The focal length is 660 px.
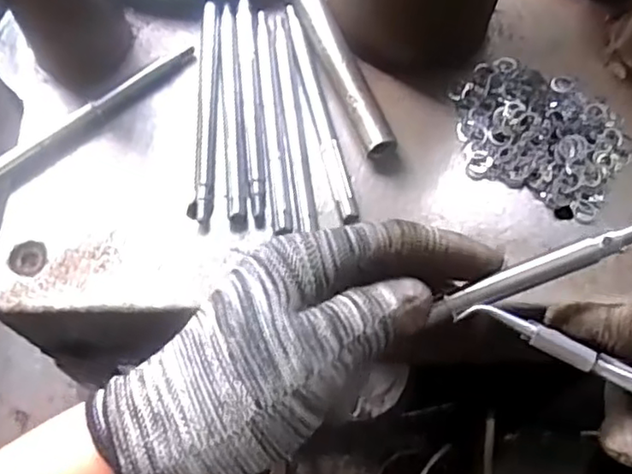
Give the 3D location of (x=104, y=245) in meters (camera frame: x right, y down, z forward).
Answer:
(-0.125, 0.005, 0.389)

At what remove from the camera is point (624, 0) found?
0.47m

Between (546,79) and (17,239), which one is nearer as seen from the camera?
(17,239)

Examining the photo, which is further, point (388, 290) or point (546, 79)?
point (546, 79)

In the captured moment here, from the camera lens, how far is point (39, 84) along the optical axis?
0.44 metres

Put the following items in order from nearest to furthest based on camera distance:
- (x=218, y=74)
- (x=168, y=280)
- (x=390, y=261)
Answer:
(x=390, y=261)
(x=168, y=280)
(x=218, y=74)

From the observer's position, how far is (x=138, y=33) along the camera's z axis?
1.480 feet

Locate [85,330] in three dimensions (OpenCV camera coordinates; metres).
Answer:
(-0.152, 0.062, 0.434)

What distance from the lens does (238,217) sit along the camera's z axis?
39.4 cm

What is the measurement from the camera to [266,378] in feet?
0.75

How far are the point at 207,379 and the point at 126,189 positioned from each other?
20.5 centimetres

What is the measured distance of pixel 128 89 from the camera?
42.2cm

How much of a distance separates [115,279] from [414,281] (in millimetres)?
195

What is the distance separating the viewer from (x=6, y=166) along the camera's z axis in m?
0.40

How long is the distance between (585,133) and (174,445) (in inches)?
12.59

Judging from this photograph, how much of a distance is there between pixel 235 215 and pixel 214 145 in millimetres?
51

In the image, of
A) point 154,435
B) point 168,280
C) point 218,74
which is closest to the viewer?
point 154,435

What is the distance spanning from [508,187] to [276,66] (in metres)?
0.17

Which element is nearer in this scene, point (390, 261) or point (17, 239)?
point (390, 261)

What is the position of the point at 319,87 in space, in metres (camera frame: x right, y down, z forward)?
(0.002, -0.096, 0.428)

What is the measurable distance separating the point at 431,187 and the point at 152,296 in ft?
0.59

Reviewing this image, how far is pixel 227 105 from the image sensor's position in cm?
41.9

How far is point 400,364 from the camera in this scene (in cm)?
75.2
